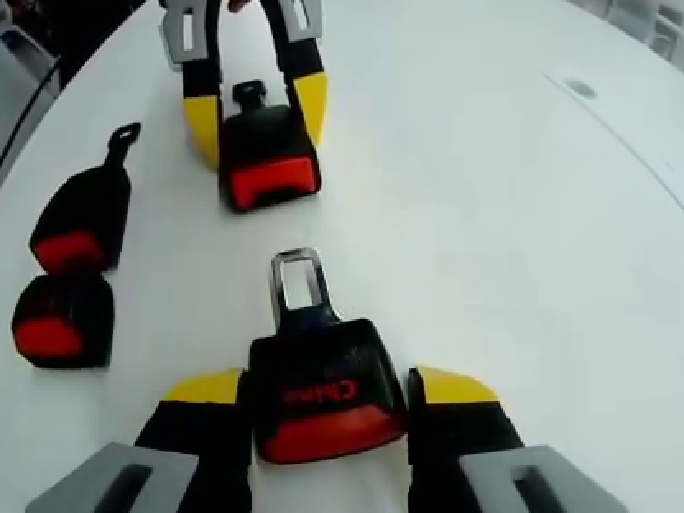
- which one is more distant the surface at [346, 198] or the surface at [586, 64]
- I think the surface at [586, 64].
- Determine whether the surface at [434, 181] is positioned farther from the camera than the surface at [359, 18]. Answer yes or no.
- no
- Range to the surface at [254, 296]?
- Estimated at 13.5 centimeters.
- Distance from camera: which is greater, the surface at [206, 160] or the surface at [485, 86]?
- the surface at [485, 86]
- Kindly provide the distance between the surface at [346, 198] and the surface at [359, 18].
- I'd say 32.3 centimeters.
